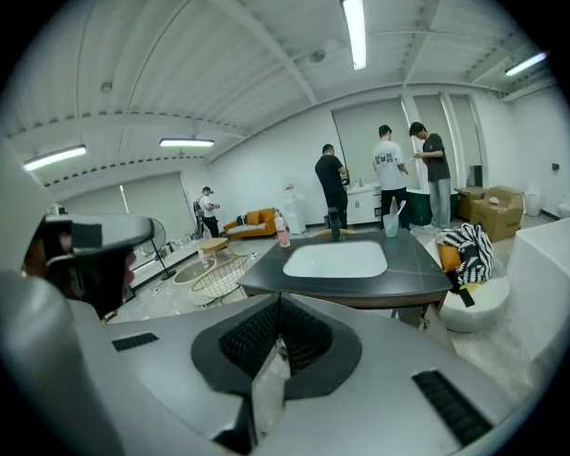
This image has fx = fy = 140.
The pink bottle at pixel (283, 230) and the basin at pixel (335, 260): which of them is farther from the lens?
pink bottle
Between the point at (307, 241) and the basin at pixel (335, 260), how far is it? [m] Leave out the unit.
0.3
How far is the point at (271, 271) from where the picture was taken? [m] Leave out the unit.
0.6
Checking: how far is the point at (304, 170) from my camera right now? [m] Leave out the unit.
2.9
